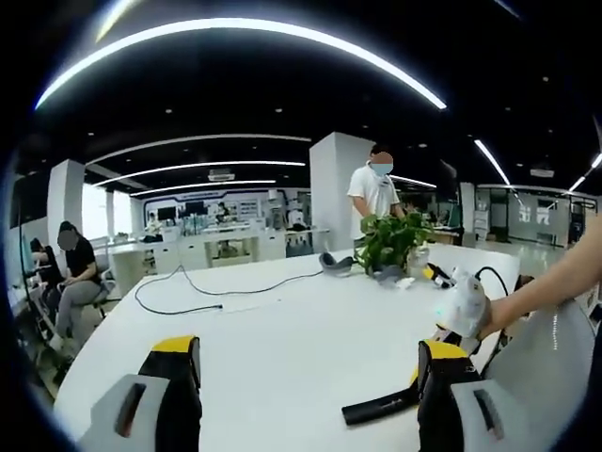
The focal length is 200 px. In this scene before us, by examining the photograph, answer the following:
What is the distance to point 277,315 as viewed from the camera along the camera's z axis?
0.55m

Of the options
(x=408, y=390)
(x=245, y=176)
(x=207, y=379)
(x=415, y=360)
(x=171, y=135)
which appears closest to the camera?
(x=408, y=390)

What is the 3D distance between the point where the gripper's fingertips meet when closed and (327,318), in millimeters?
433

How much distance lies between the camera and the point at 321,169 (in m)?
3.42

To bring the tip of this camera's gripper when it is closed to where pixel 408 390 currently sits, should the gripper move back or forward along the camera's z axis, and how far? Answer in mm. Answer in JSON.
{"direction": "forward", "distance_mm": 101}

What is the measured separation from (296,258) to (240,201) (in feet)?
16.20

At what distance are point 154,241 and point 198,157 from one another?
2.45 m

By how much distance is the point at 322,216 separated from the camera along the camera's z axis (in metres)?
3.56

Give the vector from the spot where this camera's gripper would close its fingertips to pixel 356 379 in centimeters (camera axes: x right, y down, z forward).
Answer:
(8.4, 19.4, 16.8)

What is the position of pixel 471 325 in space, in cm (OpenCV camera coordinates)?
(19.8, 10.2, 17.1)

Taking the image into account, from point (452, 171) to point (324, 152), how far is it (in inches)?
90.54

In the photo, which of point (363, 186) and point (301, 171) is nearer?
point (363, 186)

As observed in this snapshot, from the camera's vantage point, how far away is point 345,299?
2.086 ft

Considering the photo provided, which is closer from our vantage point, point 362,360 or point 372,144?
point 362,360

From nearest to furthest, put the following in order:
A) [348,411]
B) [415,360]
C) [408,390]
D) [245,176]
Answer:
[348,411] < [408,390] < [415,360] < [245,176]

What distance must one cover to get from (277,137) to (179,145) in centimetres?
207.6

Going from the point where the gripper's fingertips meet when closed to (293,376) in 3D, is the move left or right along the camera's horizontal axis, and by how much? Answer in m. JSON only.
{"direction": "left", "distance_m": 0.032}

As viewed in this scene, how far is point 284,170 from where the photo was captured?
5.91 m

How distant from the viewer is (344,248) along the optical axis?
3195mm

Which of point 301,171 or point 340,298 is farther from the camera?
point 301,171

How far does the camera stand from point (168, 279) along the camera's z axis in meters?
0.84

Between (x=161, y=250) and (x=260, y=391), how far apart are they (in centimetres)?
267.2

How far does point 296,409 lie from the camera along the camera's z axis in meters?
0.23

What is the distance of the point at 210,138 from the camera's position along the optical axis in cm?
306.8

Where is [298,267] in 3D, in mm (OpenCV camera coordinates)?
(-70, 130, 1042)

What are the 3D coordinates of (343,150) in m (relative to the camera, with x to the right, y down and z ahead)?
(0.526, -1.532, 3.002)

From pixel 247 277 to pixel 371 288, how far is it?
0.56 m
